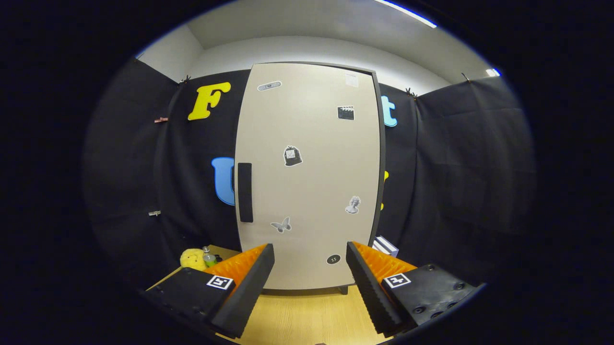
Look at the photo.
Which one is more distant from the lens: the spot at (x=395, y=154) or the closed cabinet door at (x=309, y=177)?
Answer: The spot at (x=395, y=154).
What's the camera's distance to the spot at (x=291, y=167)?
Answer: Around 30.3 cm.
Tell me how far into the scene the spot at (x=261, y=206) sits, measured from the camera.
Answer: Around 29.9 cm.
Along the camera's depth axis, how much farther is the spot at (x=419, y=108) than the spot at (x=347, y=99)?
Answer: Around 62.6 cm.
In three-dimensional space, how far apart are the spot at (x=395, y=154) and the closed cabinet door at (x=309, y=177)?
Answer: Around 90.1 cm.
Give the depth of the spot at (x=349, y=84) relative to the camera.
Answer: Around 30.3 cm.
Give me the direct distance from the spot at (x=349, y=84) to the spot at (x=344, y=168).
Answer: Around 23.5 cm.
